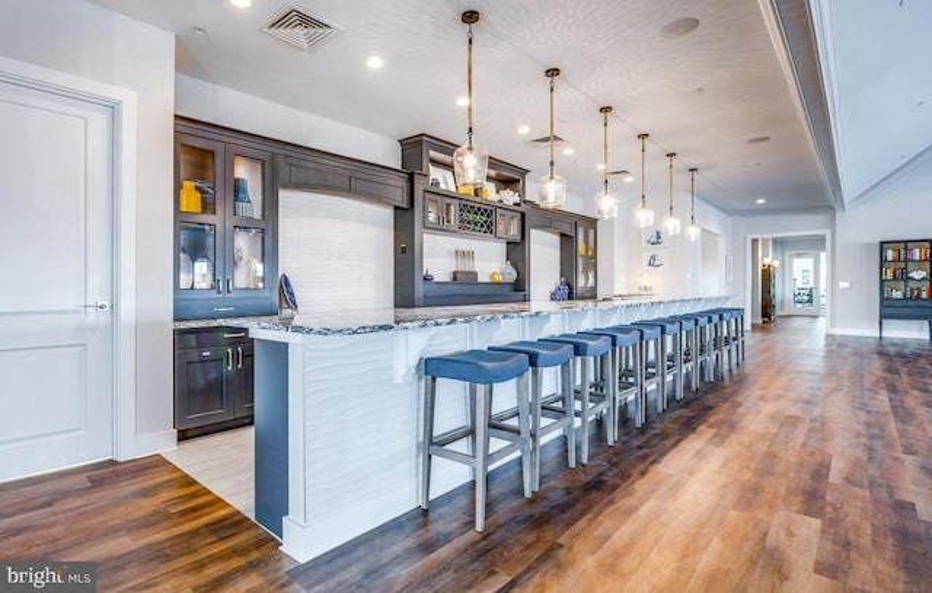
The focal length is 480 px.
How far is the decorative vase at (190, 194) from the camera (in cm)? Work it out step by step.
Opposite edges: (190, 180), (190, 213)
True span ≈ 24.0 cm
Span in pixels = 213 - 180 = 33 px
Distance = focal length × true span / span in pixels = 480 × 24.0 / 33 = 349.1 cm
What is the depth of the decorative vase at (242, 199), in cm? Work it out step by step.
Opposite edges: (244, 177), (244, 216)
True span ≈ 31.3 cm
Span in pixels = 216 - 177 = 39 px
Distance = focal length × true span / span in pixels = 480 × 31.3 / 39 = 385.2 cm
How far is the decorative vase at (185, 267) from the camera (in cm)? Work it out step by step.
Opposite edges: (183, 249), (182, 289)
True span ≈ 29.0 cm
Span in pixels = √((183 - 182)² + (289 - 249)²) = 40 px
Distance = focal length × true span / span in pixels = 480 × 29.0 / 40 = 348.0 cm
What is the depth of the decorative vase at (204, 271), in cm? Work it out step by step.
Opposite edges: (204, 256), (204, 289)
True span ≈ 24.5 cm
Span in pixels = 289 - 256 = 33 px
Distance = focal length × true span / span in pixels = 480 × 24.5 / 33 = 356.4 cm
